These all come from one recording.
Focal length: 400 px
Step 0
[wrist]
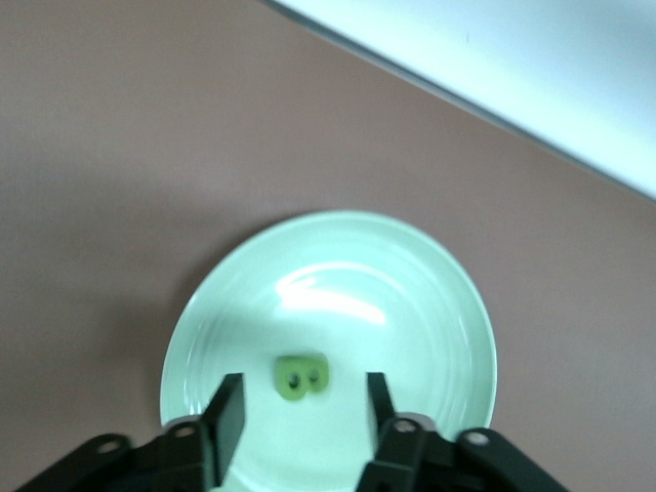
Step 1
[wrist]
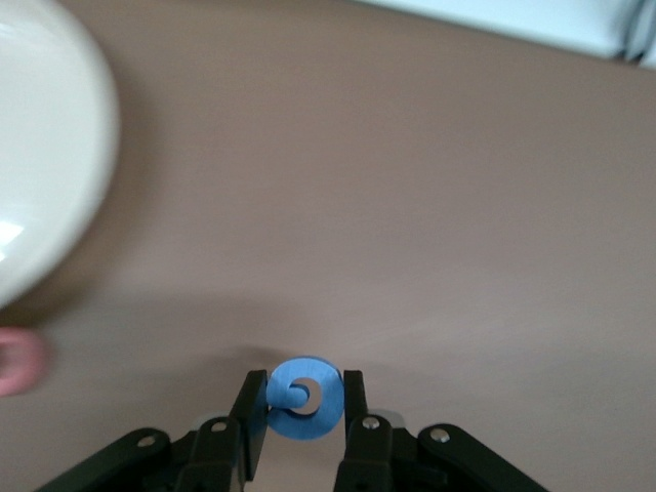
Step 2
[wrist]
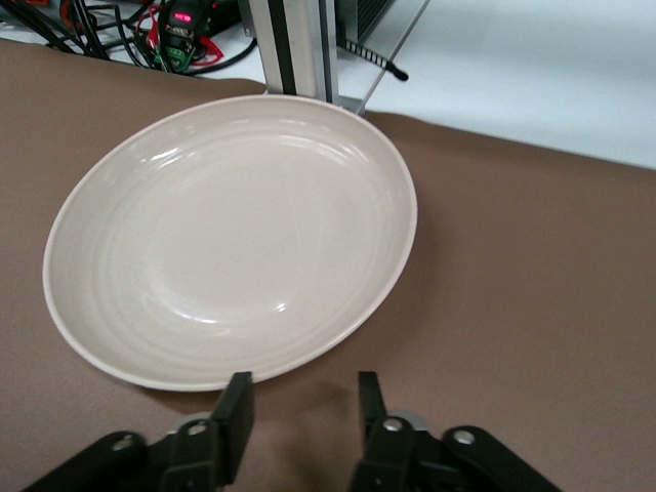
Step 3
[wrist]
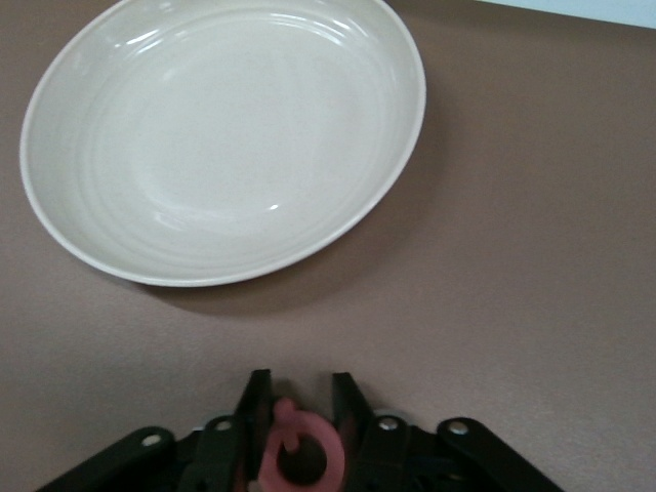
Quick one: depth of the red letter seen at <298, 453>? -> 0.147 m
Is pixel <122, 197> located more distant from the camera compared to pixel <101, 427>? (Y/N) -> Y
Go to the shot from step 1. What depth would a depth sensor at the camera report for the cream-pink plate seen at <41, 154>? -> 0.212 m
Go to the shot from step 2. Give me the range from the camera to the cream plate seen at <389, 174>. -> 0.223 m
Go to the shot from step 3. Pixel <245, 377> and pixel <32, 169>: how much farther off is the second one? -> 0.028 m
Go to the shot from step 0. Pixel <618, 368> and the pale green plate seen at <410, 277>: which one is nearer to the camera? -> the pale green plate seen at <410, 277>
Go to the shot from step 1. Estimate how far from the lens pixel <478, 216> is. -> 0.234 m
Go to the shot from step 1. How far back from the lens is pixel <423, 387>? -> 0.211 m
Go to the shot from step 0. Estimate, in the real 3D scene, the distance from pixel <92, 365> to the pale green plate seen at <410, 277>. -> 0.182 m
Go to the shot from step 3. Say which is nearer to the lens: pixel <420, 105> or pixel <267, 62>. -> pixel <420, 105>
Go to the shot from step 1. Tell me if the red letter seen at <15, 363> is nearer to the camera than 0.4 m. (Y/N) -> Y
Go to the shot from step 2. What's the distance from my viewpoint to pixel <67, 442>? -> 0.174 m
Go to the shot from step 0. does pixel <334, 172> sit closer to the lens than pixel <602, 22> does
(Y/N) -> Y
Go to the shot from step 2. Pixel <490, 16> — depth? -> 0.390 m
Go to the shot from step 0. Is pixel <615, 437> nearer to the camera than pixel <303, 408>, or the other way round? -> pixel <303, 408>
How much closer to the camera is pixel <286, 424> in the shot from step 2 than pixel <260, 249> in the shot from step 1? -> 0.045 m
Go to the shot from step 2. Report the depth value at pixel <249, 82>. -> 0.327 m
